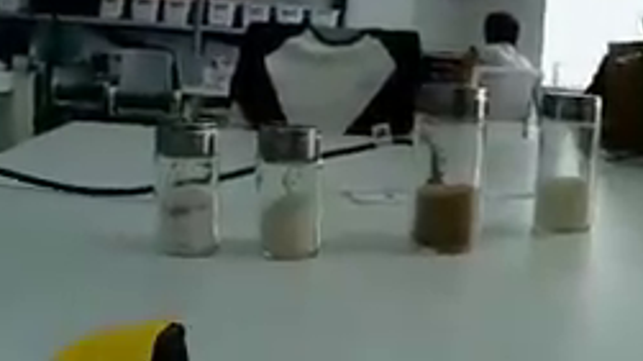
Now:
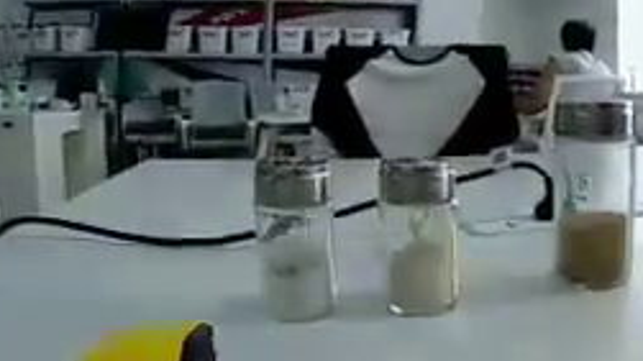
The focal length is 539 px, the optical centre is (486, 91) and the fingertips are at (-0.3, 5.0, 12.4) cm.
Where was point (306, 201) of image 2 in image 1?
[195, 153]
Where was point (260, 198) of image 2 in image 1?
[158, 149]
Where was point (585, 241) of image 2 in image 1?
[437, 209]
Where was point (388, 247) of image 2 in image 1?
[264, 200]
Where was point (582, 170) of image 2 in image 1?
[442, 148]
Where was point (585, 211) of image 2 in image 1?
[438, 182]
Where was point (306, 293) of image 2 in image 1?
[190, 231]
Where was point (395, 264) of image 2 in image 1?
[268, 214]
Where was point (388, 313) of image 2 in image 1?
[260, 256]
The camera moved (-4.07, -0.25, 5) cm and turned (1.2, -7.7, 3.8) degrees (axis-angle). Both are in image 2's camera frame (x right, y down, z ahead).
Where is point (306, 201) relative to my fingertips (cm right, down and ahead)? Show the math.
Match in image 1: (195, 153)
Lens distortion: too large to triangulate
Depth by eye ≈ 26.9 cm
Right of the camera ≈ -9.5 cm
Down from the camera ≈ 5.8 cm
Offset = (right, down, depth) - fingertips = (-9.5, 5.8, 26.9) - (-0.3, 5.0, 12.4) = (-9.2, 0.8, 14.5) cm
If I closed now, would that point be between the fingertips? no
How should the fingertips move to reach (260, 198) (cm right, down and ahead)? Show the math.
Match in image 1: (158, 149)
Lens distortion: too large to triangulate
Depth by eye ≈ 26.9 cm
Right of the camera ≈ -12.2 cm
Down from the camera ≈ 5.8 cm
Offset = (right, down, depth) - fingertips = (-12.2, 5.8, 26.9) - (-0.3, 5.0, 12.4) = (-11.9, 0.8, 14.5) cm
If I closed now, would that point be between the fingertips? no
